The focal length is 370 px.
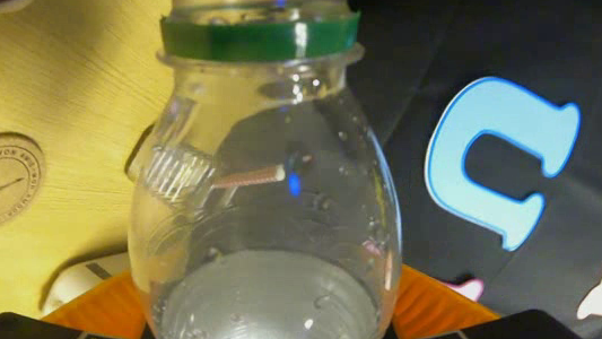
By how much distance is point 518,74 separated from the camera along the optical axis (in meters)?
0.633

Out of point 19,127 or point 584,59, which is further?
point 584,59

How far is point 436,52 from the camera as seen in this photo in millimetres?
658

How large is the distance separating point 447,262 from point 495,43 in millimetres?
500

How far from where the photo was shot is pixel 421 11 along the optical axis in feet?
2.186

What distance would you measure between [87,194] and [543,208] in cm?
75.7

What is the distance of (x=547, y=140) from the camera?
62.0 cm

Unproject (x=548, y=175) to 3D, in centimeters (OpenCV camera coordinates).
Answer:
(48.8, 4.0, 61.9)

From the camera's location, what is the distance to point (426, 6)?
0.666 m

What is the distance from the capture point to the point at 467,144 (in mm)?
642

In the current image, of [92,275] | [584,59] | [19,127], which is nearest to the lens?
[19,127]

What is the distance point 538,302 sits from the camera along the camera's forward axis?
2.006 ft

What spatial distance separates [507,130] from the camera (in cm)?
63.3

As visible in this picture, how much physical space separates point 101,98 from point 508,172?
67.2cm

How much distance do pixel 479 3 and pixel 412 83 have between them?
26.9 cm

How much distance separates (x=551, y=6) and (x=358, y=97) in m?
0.536

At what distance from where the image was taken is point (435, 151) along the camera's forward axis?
25.57 inches

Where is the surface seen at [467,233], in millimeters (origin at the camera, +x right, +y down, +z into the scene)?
(306, 147, 635)

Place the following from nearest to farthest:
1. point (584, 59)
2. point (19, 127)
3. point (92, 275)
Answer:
point (19, 127) < point (92, 275) < point (584, 59)

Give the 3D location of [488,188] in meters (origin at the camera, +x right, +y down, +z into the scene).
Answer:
(0.349, 0.054, 0.634)

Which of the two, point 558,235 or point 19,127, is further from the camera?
point 558,235

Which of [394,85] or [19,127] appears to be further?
[394,85]

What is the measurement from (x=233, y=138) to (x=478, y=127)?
0.667 metres
